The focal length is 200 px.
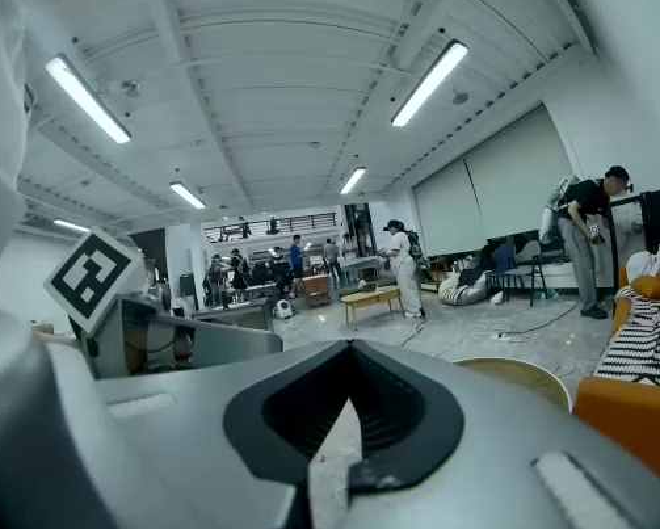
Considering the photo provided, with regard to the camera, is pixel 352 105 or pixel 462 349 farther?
pixel 352 105

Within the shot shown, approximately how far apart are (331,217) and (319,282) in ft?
7.538

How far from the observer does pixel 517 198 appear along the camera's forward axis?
1986 millimetres

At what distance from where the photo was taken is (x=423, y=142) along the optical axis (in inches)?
109.30

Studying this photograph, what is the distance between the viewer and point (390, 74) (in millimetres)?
1319

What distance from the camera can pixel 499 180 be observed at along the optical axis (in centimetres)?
218.9

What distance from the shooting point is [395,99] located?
5.770 feet

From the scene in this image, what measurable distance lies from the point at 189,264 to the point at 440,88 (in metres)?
6.210

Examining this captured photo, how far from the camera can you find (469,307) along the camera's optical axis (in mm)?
2351

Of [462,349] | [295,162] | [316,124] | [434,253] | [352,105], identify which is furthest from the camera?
[434,253]

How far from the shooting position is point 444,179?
328.4cm

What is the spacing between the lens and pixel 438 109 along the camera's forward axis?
6.318ft

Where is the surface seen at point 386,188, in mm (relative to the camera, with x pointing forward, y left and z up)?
(4913, -1504, 2044)

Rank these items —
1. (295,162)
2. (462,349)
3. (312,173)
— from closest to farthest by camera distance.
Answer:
(462,349) → (295,162) → (312,173)

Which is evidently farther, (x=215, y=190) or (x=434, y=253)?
(x=434, y=253)

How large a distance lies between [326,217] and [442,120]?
4194 millimetres

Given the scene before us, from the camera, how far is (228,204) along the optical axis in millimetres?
4103

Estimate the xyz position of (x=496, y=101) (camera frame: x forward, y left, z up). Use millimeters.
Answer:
(1586, -2229, 2176)

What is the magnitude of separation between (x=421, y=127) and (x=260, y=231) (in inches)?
202.19

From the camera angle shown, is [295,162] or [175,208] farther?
[175,208]

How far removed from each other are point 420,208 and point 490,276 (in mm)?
2402

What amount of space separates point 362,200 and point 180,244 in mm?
4841

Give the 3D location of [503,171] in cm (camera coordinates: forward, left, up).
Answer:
(207.5, -254.1, 133.3)
